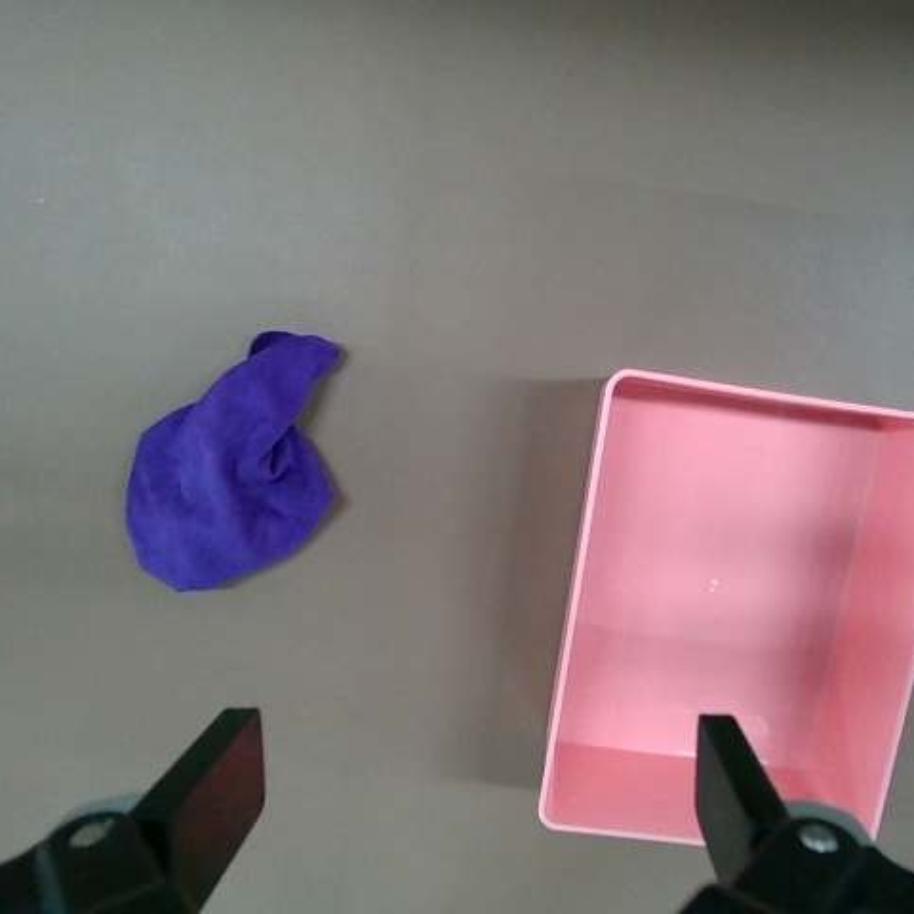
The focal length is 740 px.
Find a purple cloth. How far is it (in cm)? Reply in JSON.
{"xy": [229, 490], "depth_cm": 52.8}
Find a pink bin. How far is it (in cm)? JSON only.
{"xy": [766, 532], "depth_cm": 58.0}
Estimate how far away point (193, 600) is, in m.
0.580
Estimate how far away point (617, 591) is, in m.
0.585
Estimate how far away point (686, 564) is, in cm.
58.3
